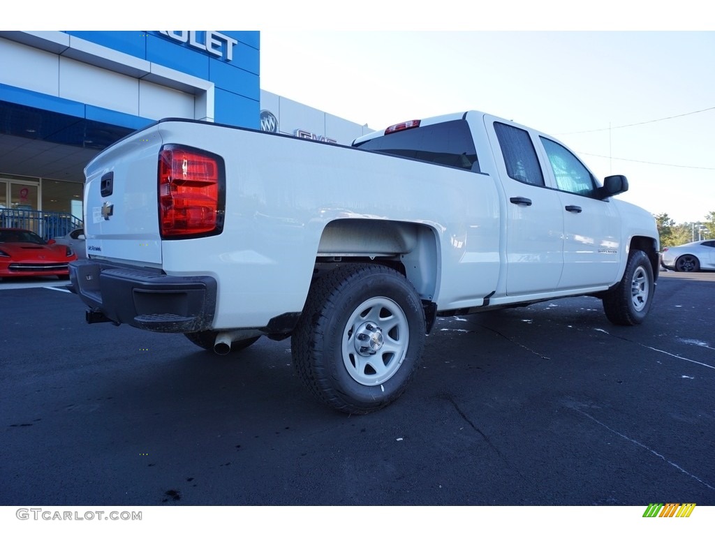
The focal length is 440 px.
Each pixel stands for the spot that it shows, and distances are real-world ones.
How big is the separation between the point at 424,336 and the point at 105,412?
6.77ft

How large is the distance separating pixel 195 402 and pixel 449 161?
106 inches

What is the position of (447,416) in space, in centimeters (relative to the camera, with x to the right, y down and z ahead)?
(55, 91, 273)

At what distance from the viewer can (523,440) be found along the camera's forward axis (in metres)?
2.41

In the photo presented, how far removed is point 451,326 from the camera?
5.54m

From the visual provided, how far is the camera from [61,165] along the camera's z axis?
16.1m

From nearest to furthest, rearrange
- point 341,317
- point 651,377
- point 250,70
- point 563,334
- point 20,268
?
1. point 341,317
2. point 651,377
3. point 563,334
4. point 20,268
5. point 250,70

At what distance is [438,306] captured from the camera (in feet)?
10.2

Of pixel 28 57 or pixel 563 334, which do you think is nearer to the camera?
pixel 563 334

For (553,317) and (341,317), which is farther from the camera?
(553,317)

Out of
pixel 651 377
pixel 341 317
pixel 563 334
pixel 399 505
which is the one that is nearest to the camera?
pixel 399 505

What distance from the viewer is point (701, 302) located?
7.55m

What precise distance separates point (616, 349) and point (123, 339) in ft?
16.3

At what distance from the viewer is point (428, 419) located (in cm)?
269

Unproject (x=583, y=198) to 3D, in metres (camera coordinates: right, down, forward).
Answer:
(2.22, -0.68, 4.36)

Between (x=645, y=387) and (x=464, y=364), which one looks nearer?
(x=645, y=387)

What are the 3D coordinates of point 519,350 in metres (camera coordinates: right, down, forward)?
(1.58, 0.80, 4.33)

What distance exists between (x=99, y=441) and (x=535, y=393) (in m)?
2.75

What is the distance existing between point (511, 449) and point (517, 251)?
168cm

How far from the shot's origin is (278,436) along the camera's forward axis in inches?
96.5

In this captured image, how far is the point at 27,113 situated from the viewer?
10.4 metres

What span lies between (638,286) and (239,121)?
41.0 ft

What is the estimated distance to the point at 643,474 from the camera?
6.80 ft
